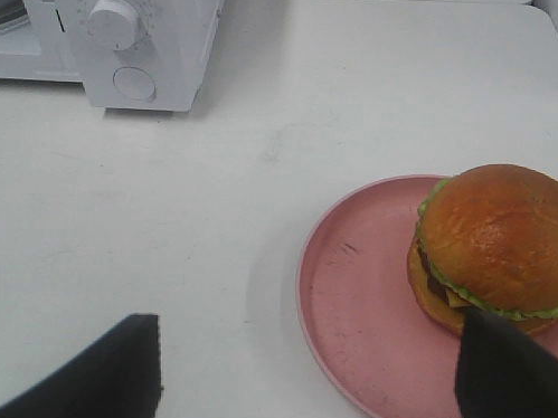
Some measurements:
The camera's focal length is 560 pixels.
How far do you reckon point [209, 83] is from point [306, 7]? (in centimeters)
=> 18.0 cm
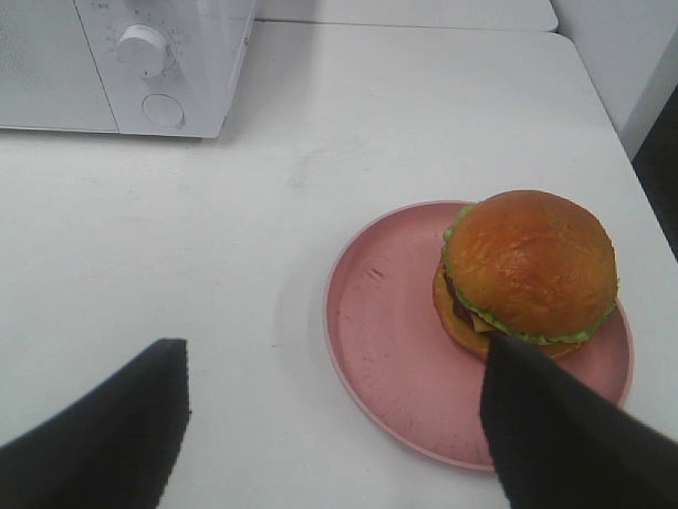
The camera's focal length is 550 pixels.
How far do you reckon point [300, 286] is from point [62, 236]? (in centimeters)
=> 20.4 cm
